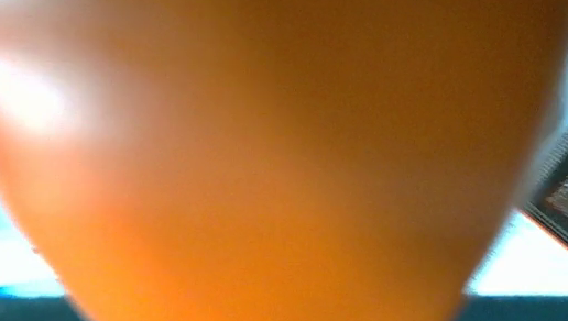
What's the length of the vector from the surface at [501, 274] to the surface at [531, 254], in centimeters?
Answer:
roughly 2.7 centimeters
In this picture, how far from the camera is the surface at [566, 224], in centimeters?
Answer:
roughly 34.0 centimeters
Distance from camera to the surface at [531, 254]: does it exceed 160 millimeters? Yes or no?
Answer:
yes
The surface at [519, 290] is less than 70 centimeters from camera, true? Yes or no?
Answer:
yes
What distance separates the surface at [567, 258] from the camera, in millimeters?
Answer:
roughly 337 millimeters
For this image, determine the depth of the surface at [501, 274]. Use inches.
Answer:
roughly 14.4 inches
